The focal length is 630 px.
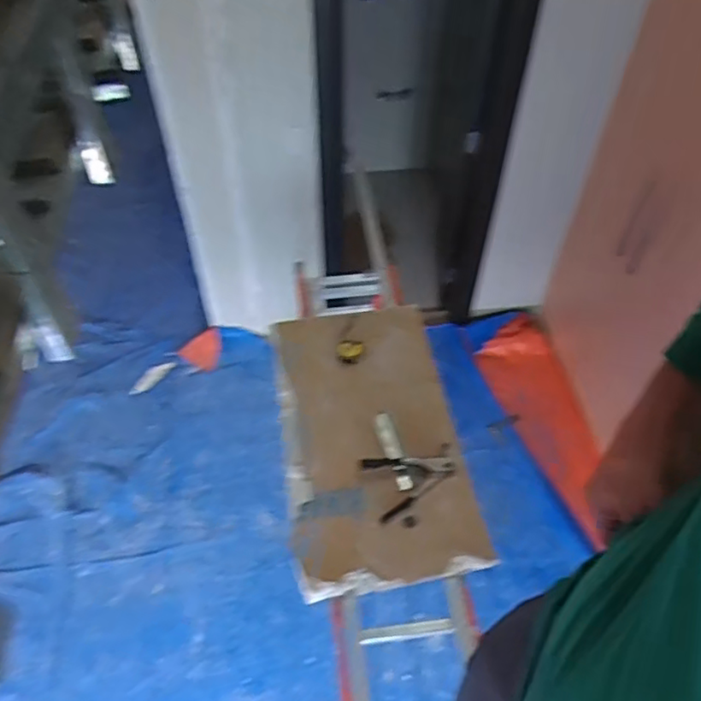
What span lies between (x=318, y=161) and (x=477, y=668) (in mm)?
2381

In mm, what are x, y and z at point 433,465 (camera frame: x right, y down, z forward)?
(214, 295, 1613)

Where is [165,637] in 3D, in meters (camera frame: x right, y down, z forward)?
(-0.727, 1.127, 2.471)

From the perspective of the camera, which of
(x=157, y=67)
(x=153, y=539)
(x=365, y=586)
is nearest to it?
(x=365, y=586)

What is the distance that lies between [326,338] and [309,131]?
3.664 ft

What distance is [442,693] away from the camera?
7.730 feet

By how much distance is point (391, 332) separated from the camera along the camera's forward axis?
186.9cm

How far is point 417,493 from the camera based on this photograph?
1563mm

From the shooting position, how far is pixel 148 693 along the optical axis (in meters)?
2.356

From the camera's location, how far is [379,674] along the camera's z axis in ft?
7.724

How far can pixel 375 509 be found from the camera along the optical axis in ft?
5.104

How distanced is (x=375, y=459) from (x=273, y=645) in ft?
4.081

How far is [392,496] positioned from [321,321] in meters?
0.559

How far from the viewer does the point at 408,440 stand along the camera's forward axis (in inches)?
66.81

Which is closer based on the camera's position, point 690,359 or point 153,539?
point 690,359

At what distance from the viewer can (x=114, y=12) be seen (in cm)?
94.5

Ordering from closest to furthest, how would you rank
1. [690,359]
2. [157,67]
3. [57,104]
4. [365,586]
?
1. [690,359]
2. [57,104]
3. [365,586]
4. [157,67]

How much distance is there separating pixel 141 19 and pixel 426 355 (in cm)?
136.5

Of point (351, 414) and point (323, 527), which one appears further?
point (351, 414)

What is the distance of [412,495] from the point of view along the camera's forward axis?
156.2cm

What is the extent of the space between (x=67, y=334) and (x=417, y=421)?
1233mm

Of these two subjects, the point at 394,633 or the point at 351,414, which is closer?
the point at 394,633

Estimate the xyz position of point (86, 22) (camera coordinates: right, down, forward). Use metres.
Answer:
(-0.394, -0.490, 0.940)
